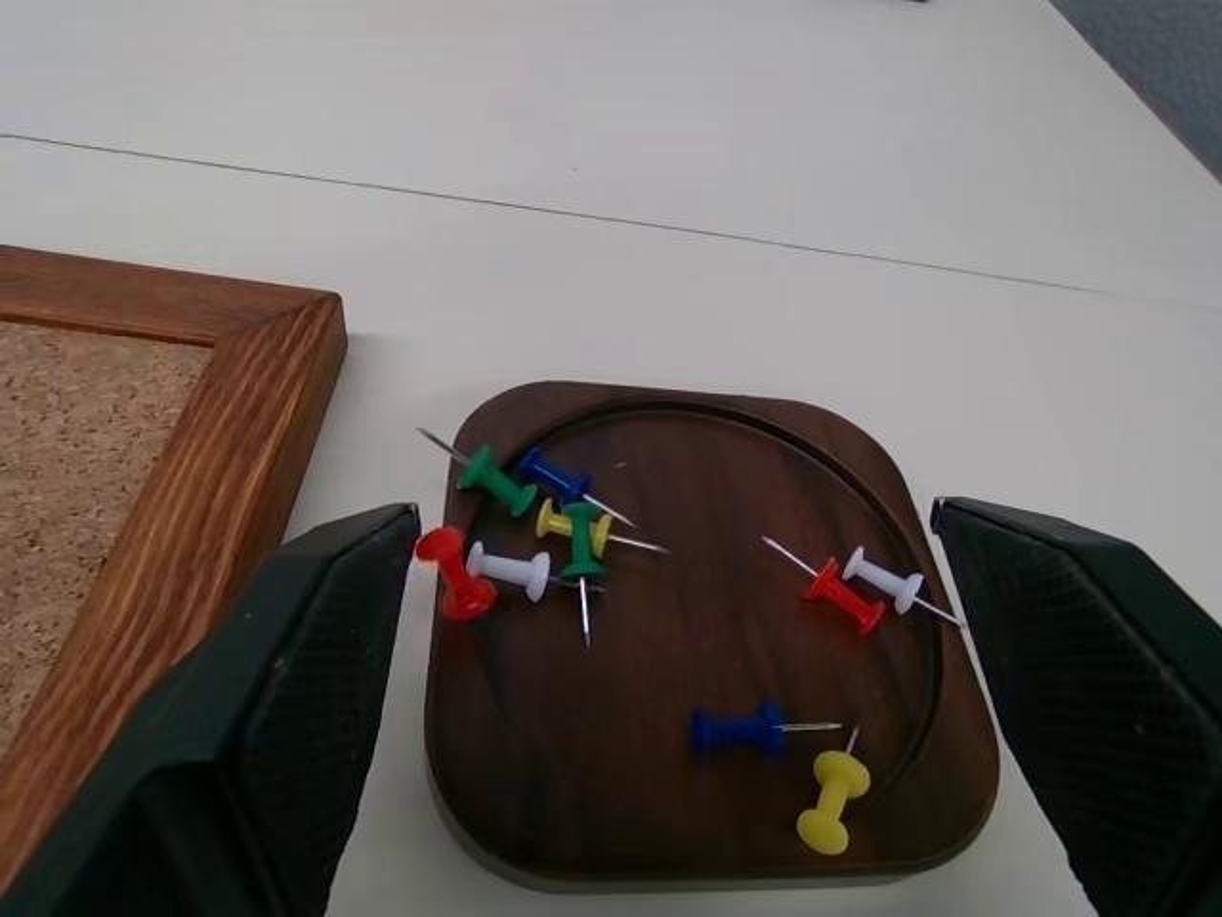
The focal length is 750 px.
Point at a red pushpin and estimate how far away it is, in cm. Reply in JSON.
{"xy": [468, 597], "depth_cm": 13.5}
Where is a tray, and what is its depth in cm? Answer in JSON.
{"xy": [569, 784], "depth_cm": 12.1}
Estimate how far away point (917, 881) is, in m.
0.131
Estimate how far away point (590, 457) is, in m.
0.168
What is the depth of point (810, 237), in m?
0.241
